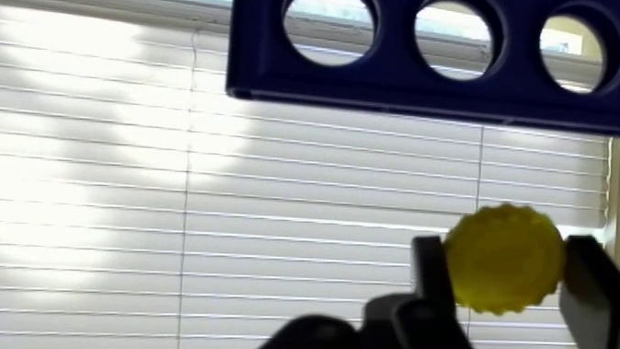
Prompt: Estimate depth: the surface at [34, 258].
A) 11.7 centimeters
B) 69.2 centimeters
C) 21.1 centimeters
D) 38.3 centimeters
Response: B

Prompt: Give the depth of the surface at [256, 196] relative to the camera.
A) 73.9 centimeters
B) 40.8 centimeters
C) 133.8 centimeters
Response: A

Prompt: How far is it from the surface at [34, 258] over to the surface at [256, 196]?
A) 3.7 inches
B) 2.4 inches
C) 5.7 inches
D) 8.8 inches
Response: D

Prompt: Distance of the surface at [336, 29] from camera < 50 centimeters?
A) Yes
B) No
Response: B

